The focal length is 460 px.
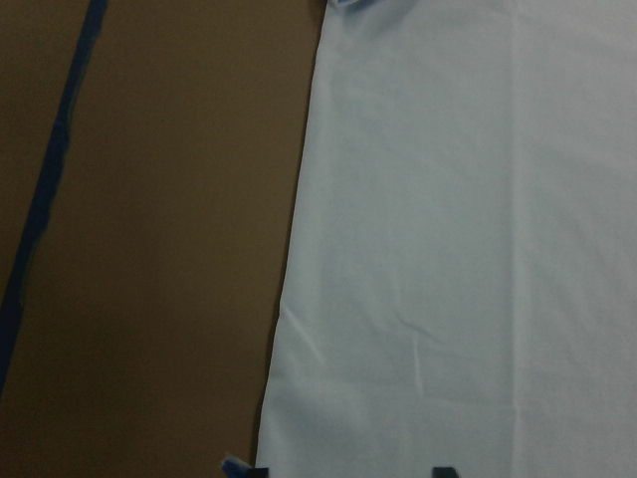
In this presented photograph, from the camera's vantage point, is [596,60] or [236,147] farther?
[596,60]

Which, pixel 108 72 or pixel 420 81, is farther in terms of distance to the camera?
pixel 420 81

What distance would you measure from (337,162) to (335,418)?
14.3 cm

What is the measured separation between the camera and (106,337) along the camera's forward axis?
0.224m

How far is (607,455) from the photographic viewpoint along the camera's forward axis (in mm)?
272

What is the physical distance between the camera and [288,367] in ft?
0.789

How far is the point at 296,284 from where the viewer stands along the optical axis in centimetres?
25.2

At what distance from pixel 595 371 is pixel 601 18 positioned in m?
0.272

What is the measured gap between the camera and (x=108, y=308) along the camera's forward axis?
0.748ft

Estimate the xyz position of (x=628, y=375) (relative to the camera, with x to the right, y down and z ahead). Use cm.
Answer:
(19.4, 8.4, 28.9)

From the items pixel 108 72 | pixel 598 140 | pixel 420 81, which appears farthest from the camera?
pixel 598 140

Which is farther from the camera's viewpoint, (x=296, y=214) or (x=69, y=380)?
(x=296, y=214)

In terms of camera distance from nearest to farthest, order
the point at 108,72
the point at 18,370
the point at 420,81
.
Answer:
the point at 18,370
the point at 108,72
the point at 420,81

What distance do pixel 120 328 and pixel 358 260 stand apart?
0.425 ft

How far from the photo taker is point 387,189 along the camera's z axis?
0.917 ft

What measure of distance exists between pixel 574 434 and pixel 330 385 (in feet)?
0.496

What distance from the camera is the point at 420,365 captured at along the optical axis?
25.8cm

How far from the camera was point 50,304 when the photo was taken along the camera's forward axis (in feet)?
0.729

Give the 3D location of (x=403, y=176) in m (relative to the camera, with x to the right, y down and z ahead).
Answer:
(0.052, -0.040, 0.284)

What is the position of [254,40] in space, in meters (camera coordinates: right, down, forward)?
(-0.040, -0.123, 0.283)

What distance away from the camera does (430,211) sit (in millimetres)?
283

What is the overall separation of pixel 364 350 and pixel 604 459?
0.527 ft

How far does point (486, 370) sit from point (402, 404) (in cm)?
5.5
